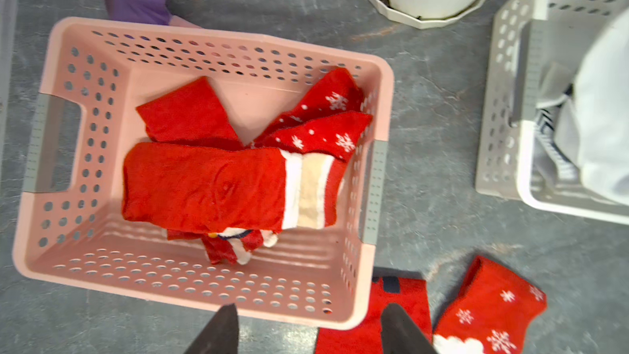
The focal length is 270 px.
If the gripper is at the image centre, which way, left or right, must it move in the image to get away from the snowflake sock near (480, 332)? left
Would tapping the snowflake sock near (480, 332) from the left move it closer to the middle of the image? no
